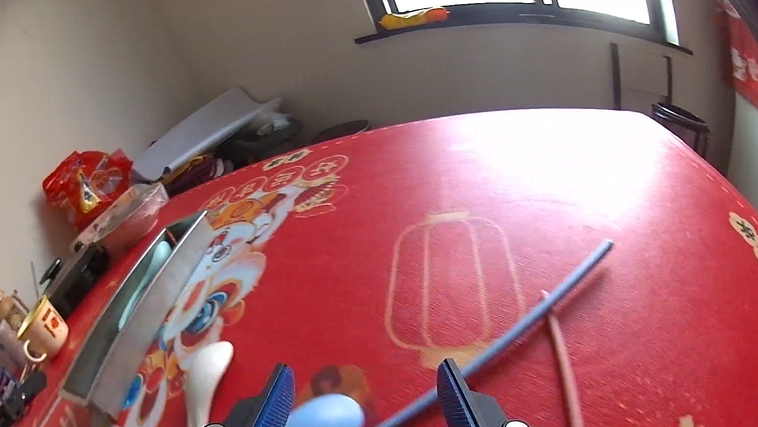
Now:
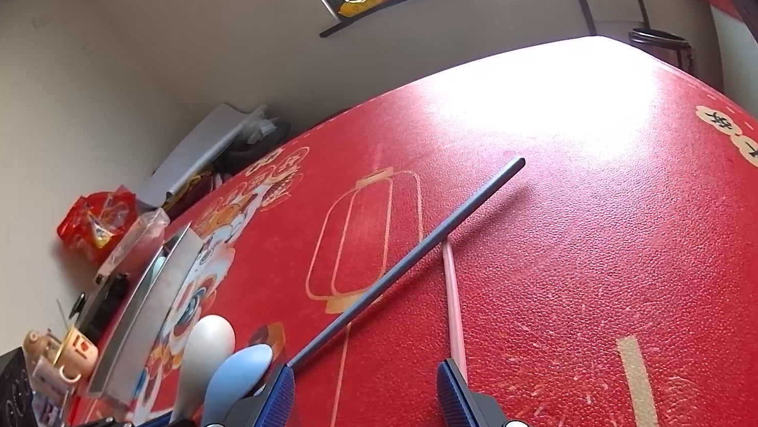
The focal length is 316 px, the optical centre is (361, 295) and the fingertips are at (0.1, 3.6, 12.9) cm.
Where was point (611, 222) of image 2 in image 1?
[677, 317]
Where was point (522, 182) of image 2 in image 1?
[606, 263]
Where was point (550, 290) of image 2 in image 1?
[638, 374]
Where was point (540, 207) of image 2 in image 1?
[624, 292]
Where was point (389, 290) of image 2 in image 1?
[503, 355]
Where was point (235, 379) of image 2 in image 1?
out of view
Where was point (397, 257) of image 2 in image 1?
[500, 318]
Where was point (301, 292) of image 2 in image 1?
[379, 333]
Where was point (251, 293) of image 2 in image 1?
[301, 318]
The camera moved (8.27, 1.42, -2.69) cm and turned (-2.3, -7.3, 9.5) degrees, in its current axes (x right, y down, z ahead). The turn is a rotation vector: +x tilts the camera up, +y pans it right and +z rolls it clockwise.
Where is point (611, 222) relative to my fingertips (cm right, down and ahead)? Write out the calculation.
Same point in image 1: (677, 317)
Lens distortion: too large to triangulate
Estimated depth ≈ 12.4 cm
Right of the camera ≈ 13.2 cm
Down from the camera ≈ -3.8 cm
Offset = (right, down, depth) - fingertips = (13.2, -3.8, 12.4) - (0.1, 3.6, 12.9) = (13.1, -7.4, -0.5) cm
Would the fingertips close on that exact spot? no
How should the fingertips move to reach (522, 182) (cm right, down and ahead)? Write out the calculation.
Same point in image 1: (606, 263)
Lens distortion: too large to triangulate
Estimated depth ≈ 17.6 cm
Right of the camera ≈ 10.4 cm
Down from the camera ≈ -7.3 cm
Offset = (right, down, depth) - fingertips = (10.4, -7.3, 17.6) - (0.1, 3.6, 12.9) = (10.3, -10.9, 4.7) cm
Would the fingertips close on that exact spot? no
